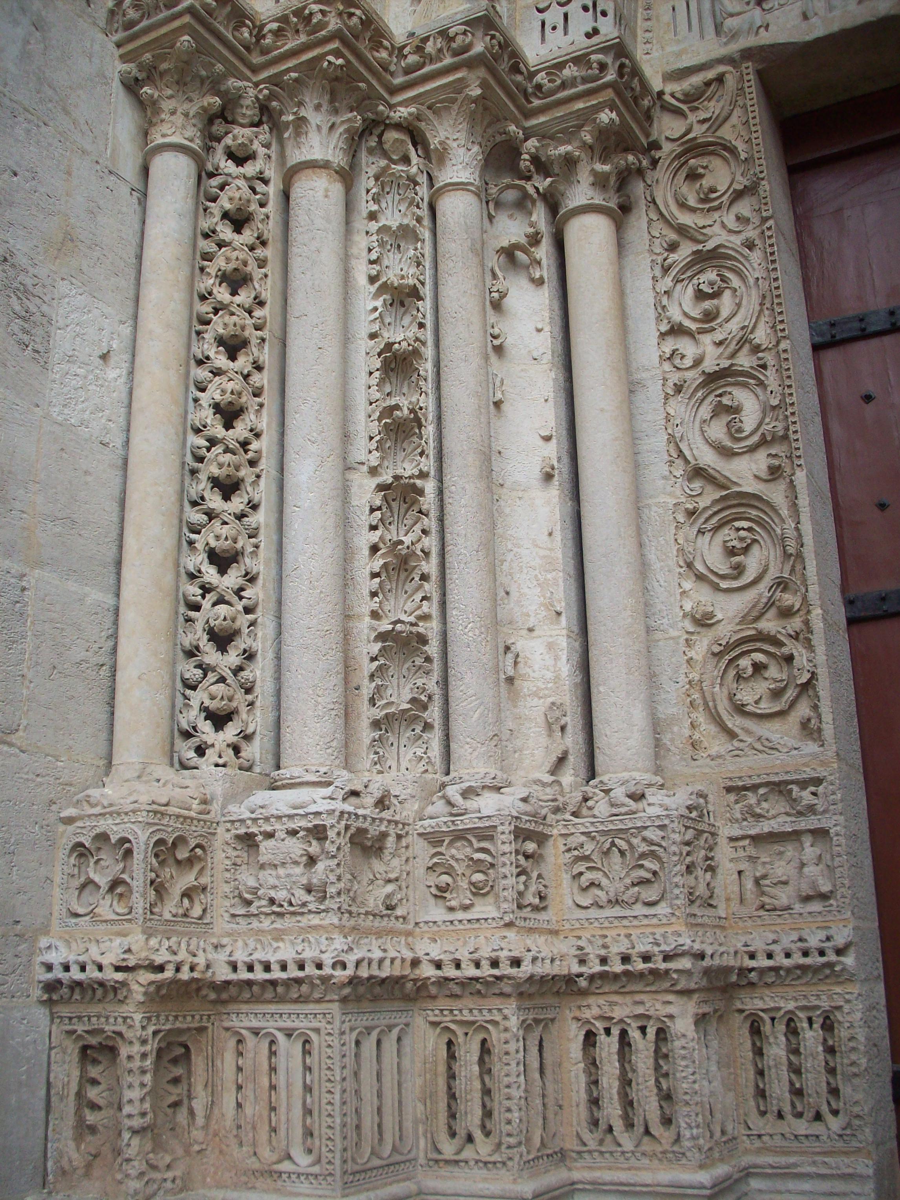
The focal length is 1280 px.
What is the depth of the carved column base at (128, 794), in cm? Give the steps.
Edges: (61, 813), (212, 807)
Real size ≈ 38.1 cm
Size in the image = √((212 - 61)² + (813 - 807)²) = 151 px
Depth = focal length · real size / size in the image = 1280 · 38.1 / 151 = 323.0 cm
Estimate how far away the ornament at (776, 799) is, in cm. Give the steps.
Edges: (726, 804), (826, 793)
Real size ≈ 28.1 cm
Size in the image = √((826 - 726)² + (804 - 793)²) = 101 px
Depth = focal length · real size / size in the image = 1280 · 28.1 / 101 = 356.1 cm
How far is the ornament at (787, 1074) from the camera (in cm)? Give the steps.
Edges: (795, 998), (795, 1134)
Real size ≈ 35.5 cm
Size in the image = 1134 - 998 = 136 px
Depth = focal length · real size / size in the image = 1280 · 35.5 / 136 = 334.1 cm
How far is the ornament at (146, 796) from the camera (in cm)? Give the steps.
Edges: (61, 812), (212, 804)
Real size ≈ 38.0 cm
Size in the image = √((212 - 61)² + (812 - 804)²) = 151 px
Depth = focal length · real size / size in the image = 1280 · 38.0 / 151 = 322.1 cm
